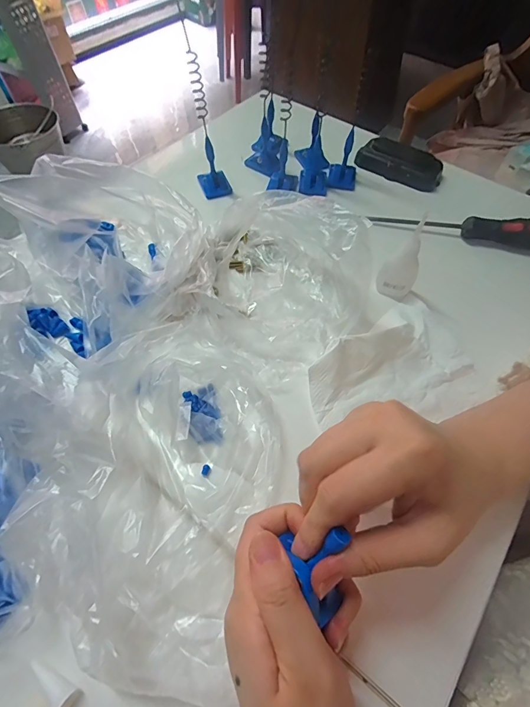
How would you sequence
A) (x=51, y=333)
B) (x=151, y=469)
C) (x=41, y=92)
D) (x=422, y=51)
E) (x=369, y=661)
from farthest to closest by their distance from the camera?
(x=422, y=51) → (x=41, y=92) → (x=51, y=333) → (x=151, y=469) → (x=369, y=661)

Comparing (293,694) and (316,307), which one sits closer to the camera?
(293,694)

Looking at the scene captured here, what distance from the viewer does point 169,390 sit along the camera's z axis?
0.27m

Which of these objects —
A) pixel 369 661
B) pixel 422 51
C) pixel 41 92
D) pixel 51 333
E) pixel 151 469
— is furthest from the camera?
pixel 422 51

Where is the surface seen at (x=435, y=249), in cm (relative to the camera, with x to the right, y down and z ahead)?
(20.3, -12.4, 43.6)

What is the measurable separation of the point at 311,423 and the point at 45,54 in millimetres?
2030

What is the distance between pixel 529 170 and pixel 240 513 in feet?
3.14

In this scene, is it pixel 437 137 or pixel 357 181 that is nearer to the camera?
pixel 357 181

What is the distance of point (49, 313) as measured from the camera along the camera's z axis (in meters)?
0.35

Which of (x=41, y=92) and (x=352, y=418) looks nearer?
(x=352, y=418)

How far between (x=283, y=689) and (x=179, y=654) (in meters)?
0.10

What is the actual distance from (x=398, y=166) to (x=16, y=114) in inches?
64.32

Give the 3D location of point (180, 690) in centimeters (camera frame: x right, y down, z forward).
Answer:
(-4.9, 19.4, 21.2)

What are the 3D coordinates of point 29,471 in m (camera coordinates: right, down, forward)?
(-0.171, 0.085, 0.266)

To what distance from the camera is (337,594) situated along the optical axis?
192mm

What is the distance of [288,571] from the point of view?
0.18 meters

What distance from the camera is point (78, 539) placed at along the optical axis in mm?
214

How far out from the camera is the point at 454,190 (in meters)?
0.46

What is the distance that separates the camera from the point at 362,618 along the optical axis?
238 mm

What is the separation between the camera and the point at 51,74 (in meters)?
1.58

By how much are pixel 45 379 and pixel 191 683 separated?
0.650ft

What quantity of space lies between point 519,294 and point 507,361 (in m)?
0.11

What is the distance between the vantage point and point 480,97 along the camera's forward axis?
888 mm
